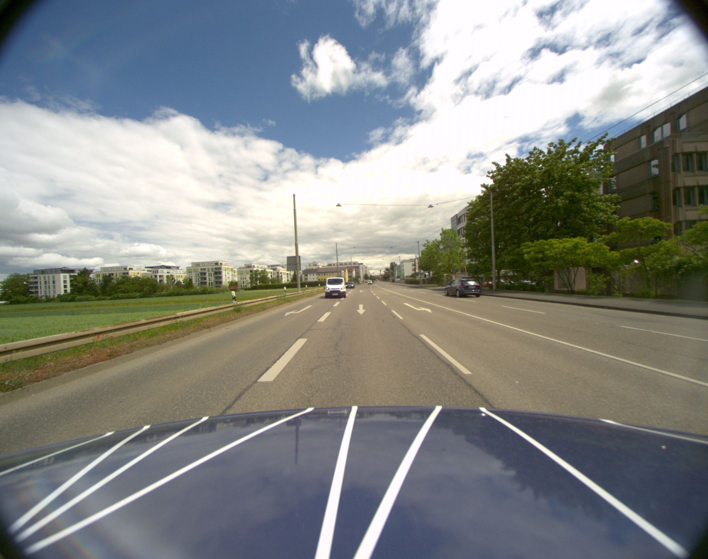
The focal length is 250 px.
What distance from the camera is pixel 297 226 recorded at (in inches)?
968

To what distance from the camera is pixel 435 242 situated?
144 ft

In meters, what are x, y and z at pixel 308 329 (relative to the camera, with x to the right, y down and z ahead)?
(-1.67, 1.68, 8.86)

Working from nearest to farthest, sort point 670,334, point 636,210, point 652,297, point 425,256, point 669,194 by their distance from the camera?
1. point 670,334
2. point 652,297
3. point 669,194
4. point 636,210
5. point 425,256

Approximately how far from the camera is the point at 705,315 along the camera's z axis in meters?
8.43

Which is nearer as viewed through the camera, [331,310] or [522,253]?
[331,310]

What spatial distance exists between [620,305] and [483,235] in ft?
62.9

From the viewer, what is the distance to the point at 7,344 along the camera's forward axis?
37.0 feet

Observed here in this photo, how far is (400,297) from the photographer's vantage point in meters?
22.3

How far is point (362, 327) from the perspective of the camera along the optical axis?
896cm

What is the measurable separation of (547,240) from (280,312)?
24279 mm

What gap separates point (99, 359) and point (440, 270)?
5034 cm

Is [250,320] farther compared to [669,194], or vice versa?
[669,194]

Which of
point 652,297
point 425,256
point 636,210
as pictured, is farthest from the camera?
point 425,256

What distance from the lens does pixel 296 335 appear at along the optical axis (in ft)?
26.1

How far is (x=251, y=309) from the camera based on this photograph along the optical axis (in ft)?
40.3

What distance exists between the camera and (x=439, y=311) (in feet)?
42.1

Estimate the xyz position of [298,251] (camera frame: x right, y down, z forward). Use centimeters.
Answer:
(-567, -307, 2458)

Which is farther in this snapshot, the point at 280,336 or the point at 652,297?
the point at 652,297

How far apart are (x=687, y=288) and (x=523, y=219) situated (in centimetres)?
1264

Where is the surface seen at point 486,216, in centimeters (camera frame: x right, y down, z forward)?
(1659, -838, 3143)

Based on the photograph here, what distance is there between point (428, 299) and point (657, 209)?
2340 centimetres

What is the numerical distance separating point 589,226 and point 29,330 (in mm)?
43945
